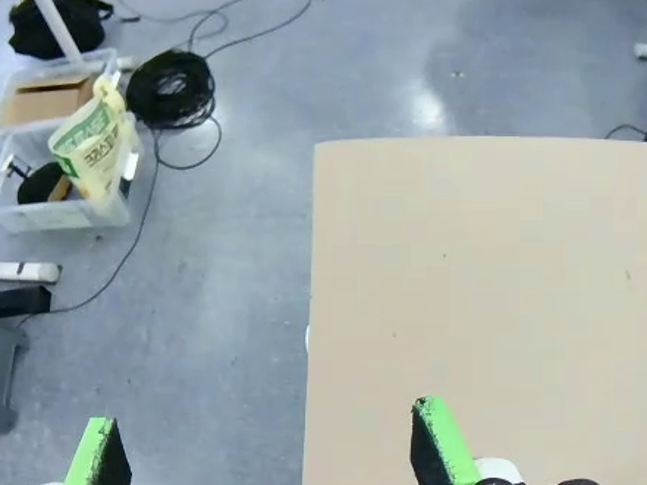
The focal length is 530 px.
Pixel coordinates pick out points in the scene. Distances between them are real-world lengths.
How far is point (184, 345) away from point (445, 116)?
3.666 ft

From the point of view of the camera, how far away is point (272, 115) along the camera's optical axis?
182.7cm

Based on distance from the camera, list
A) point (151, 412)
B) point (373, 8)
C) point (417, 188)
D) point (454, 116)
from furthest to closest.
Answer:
1. point (373, 8)
2. point (454, 116)
3. point (151, 412)
4. point (417, 188)

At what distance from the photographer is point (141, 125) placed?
1893 millimetres

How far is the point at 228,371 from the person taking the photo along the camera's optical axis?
141.2 cm

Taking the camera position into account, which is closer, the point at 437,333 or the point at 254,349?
the point at 437,333

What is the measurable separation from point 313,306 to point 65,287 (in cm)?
139.0

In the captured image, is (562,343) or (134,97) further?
(134,97)

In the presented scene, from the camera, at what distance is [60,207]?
1.600m

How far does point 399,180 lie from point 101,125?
4.107 ft

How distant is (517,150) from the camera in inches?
21.70

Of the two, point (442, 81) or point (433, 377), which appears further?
point (442, 81)

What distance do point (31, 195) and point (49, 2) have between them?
0.777 metres

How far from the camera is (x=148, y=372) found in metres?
1.430

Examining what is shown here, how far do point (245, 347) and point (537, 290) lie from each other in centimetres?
108.0

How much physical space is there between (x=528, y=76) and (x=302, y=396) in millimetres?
1369

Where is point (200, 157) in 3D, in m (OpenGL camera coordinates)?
(-0.418, 0.294, -1.774)

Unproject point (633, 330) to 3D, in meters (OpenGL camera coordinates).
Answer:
(0.297, -0.079, -0.445)

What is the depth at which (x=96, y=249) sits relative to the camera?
1.653 meters

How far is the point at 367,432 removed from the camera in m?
0.430

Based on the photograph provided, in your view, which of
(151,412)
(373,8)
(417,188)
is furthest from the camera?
(373,8)

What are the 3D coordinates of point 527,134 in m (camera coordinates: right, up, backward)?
(0.682, 0.366, -1.672)

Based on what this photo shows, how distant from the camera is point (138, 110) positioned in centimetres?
188.8
